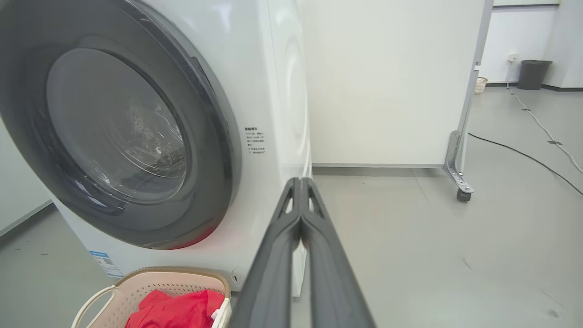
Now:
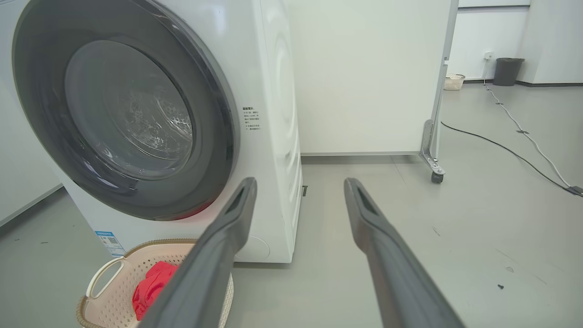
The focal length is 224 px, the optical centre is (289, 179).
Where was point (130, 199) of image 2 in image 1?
[120, 224]
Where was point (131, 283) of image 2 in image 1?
[123, 314]
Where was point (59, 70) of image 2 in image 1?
[41, 82]
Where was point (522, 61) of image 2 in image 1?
[549, 63]
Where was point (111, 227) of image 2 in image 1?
[105, 248]
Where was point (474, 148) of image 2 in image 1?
[503, 160]
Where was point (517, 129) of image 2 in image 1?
[549, 139]
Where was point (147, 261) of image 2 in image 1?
[141, 289]
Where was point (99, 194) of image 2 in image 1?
[88, 217]
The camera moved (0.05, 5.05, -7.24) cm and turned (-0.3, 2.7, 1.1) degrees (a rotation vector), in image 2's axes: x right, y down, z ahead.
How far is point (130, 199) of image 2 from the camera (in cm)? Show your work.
Match in image 1: (120, 224)
Lens distortion: small
With the camera's turn undone = (120, 224) rotated by (0.3, -2.7, -1.1) degrees = (104, 228)
Disparity in y = 228 - 199 = 29 px
Pixels from centre = 228 - 179 = 49 px
Depth = (focal length × move down - pixels from centre × move ahead) / disparity = (224 × 5.05 - 49 × (-7.24)) / 29 = (1131.2 - (-354.76)) / 29 = 1485.96 / 29 = 51.2 cm
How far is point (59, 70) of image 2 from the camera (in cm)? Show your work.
Match in image 1: (41, 82)
Lens distortion: too large to triangulate
Depth ≈ 41.6 cm
